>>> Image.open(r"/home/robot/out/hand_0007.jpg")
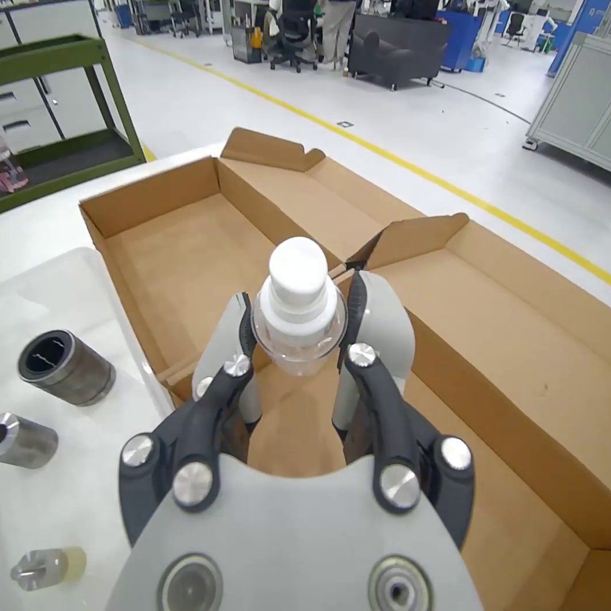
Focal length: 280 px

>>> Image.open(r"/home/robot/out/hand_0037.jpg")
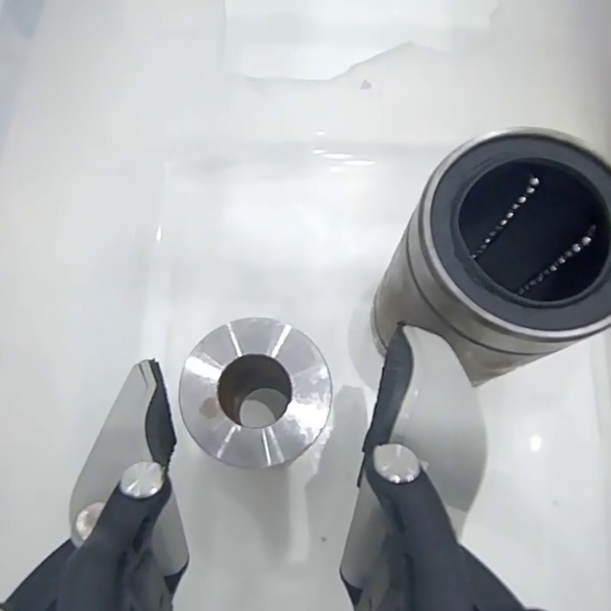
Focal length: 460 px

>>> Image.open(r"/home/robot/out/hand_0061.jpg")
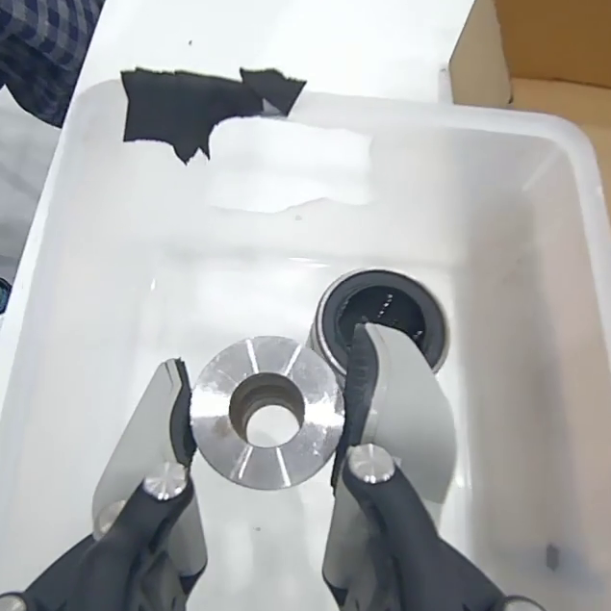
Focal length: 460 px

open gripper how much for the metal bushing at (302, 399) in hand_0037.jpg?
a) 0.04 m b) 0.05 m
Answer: a
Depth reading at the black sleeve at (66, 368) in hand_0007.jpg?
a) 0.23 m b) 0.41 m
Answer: a
